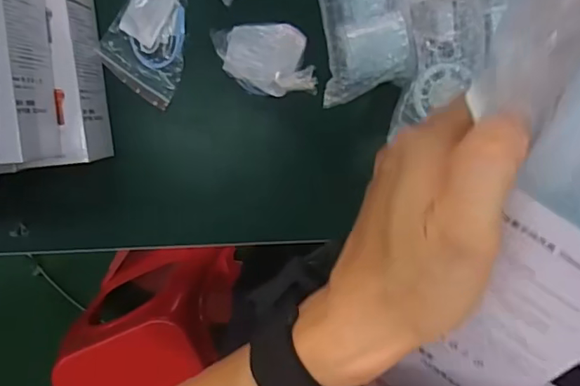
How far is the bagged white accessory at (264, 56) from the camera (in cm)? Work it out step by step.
Opposite edges: (222, 68), (314, 68)
Real size ≈ 9.0 cm
Size in the image = 314 - 222 = 92 px
Focal length ≈ 530 px
Depth = focal length * real size / size in the image = 530 * 9.0 / 92 = 51.8 cm
